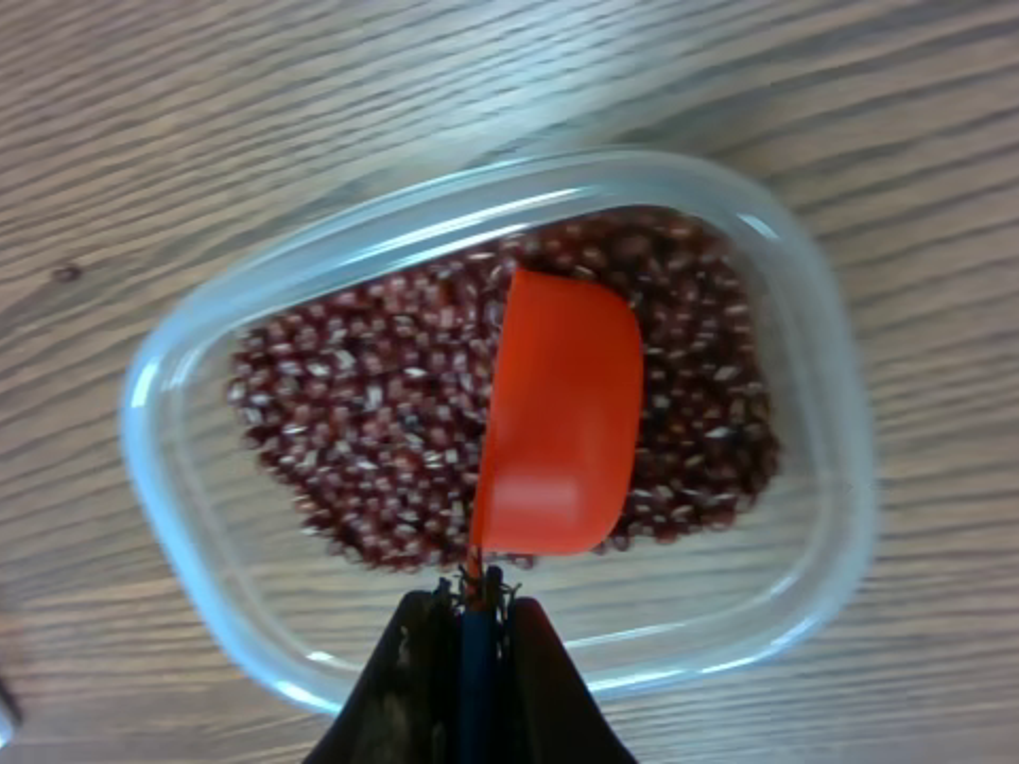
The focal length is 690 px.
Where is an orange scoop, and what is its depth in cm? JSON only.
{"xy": [557, 457], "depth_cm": 13.4}
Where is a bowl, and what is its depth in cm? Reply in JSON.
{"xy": [676, 612], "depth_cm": 23.6}
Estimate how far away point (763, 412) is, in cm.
16.7
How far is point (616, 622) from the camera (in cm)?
24.1
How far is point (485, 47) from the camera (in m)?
0.185
